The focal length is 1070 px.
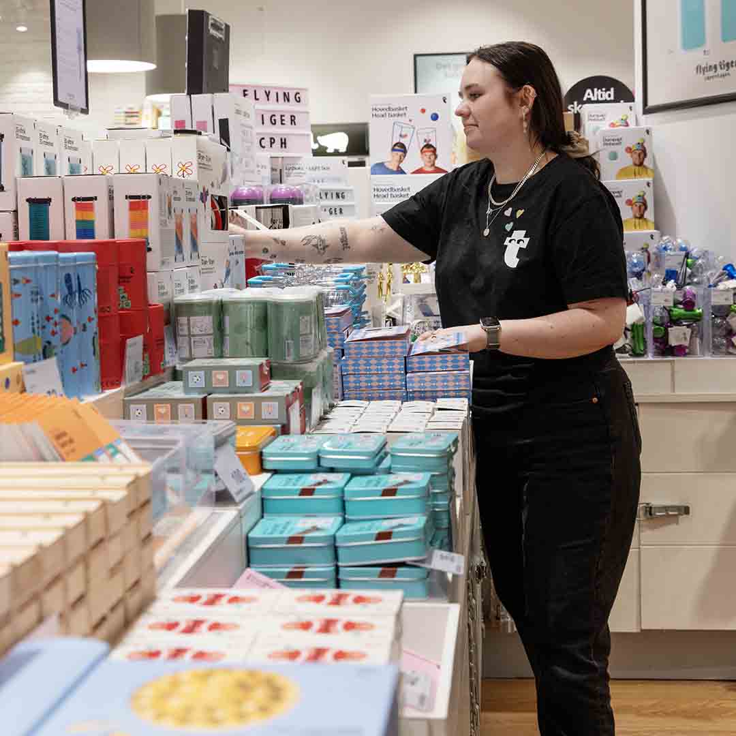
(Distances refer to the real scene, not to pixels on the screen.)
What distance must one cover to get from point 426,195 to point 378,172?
3.27m

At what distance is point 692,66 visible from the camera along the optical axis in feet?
15.4

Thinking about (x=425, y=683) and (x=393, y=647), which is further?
(x=425, y=683)

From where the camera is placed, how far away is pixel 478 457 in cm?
284

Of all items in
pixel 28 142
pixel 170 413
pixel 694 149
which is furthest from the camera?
pixel 694 149

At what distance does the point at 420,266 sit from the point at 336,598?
172 inches

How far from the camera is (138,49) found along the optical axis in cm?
755

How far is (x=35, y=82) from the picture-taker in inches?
422

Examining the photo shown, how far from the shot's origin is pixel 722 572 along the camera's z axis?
403 cm

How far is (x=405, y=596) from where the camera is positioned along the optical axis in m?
1.87

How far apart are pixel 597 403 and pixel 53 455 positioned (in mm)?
1543

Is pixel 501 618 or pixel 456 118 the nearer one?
pixel 501 618

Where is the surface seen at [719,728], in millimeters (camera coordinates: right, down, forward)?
(1212, 1243, 3688)

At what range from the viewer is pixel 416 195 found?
304cm

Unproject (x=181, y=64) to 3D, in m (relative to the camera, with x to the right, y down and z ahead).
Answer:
(-1.59, -2.58, 9.09)

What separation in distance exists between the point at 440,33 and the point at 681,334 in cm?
846

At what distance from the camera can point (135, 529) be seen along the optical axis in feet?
4.25

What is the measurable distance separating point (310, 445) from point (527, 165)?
98 centimetres

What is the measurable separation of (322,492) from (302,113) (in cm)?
451

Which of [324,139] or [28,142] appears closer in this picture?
[28,142]

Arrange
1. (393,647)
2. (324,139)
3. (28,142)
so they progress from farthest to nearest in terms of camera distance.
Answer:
(324,139)
(28,142)
(393,647)

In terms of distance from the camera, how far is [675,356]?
4.02 m

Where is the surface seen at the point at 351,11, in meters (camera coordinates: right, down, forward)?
(-0.18, -3.94, 11.81)
